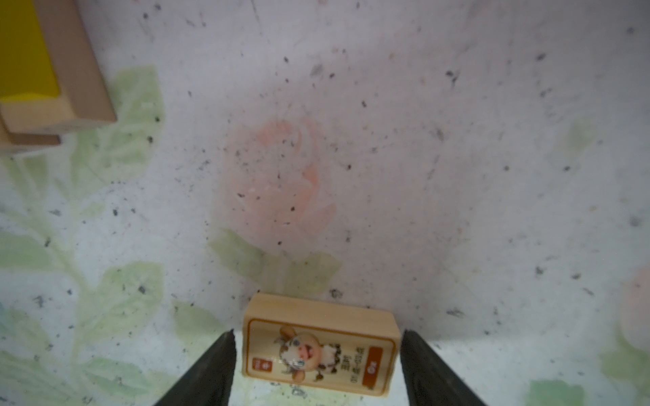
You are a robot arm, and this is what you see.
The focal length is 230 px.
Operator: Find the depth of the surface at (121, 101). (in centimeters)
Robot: 8
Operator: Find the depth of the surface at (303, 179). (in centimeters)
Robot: 9
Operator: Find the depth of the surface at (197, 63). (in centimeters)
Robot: 8
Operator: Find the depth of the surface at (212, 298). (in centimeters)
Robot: 10
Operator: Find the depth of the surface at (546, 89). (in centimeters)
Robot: 7
